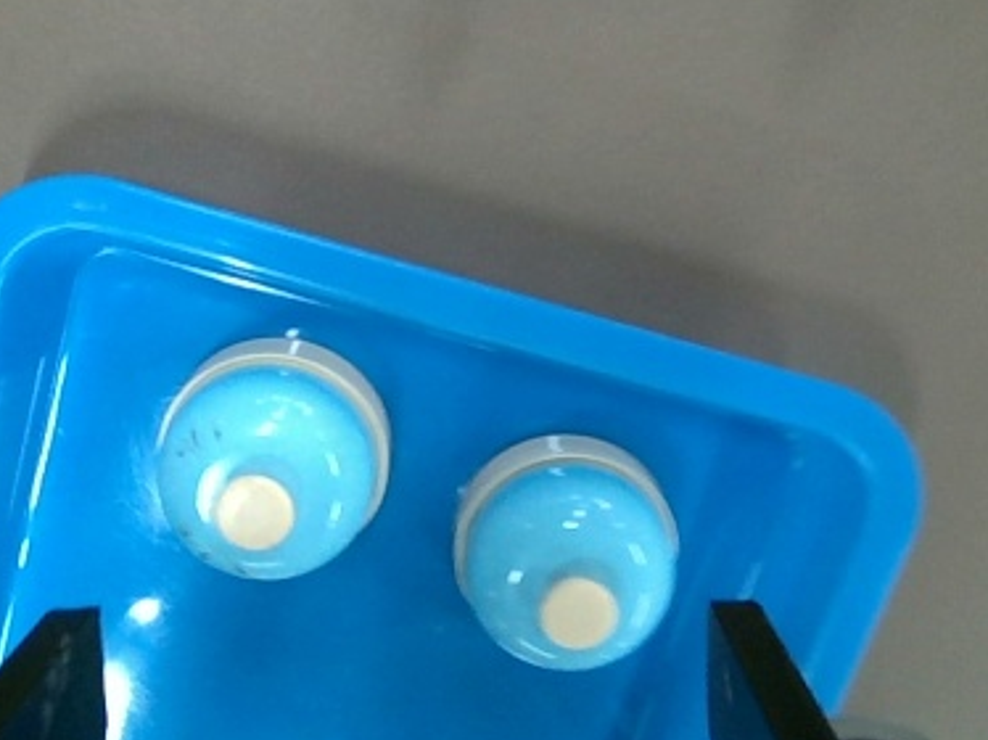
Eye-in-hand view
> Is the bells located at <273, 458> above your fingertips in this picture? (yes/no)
Yes
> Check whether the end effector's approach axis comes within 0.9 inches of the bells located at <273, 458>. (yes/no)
No
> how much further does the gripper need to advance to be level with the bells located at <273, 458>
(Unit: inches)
Approximately 3.6 inches
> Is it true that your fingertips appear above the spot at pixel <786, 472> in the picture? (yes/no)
No
